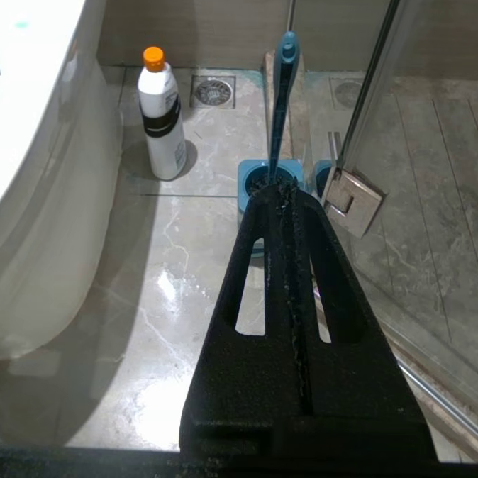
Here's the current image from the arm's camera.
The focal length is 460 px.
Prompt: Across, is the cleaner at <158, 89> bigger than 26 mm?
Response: Yes

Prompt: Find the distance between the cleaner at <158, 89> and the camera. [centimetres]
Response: The cleaner at <158, 89> sits about 67 cm away.

